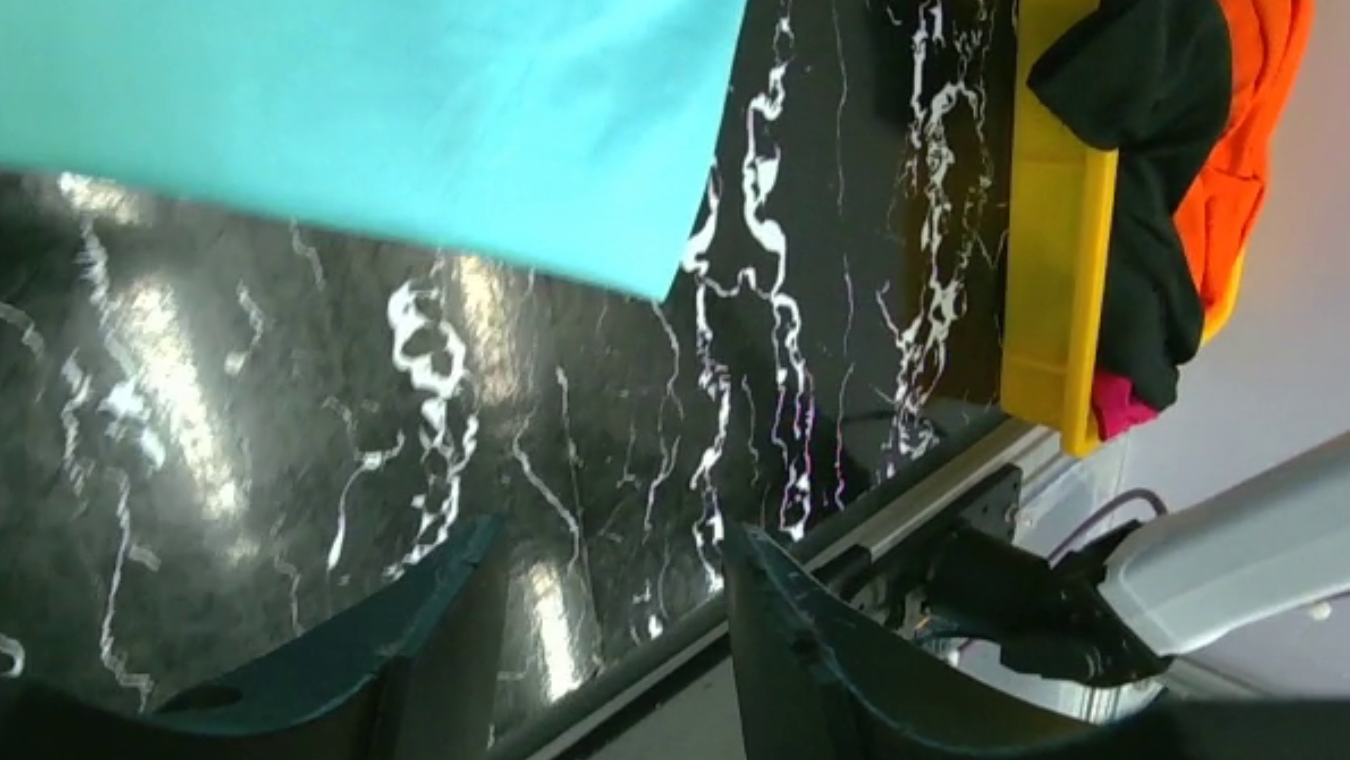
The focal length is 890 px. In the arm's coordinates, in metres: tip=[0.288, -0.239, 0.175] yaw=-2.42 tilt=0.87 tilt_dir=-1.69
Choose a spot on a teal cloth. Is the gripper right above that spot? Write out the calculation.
Teal cloth: at (459, 62)
Going straight down, the gripper lands at: (261, 353)
Offset right in the picture: about 0.056 m
Offset up in the picture: about 0.083 m
Picture right, in the arm's axes = (cos(yaw), sin(yaw)) = (cos(-2.42), sin(-2.42)) = (-0.751, -0.661)
Picture up, in the arm's axes = (-sin(yaw), cos(yaw)) = (0.661, -0.751)
Move = offset right * picture right + offset up * picture up = 0.056 * (-0.751, -0.661) + 0.083 * (0.661, -0.751) = (0.013, -0.099) m
New position = tip + move = (0.288, -0.239) + (0.013, -0.099) = (0.301, -0.338) m
Distance to move = sqrt(0.013^2 + (-0.099)^2) = 0.100 m
Lined up (within 0.02 m)? 0.100 >= 0.02, so no
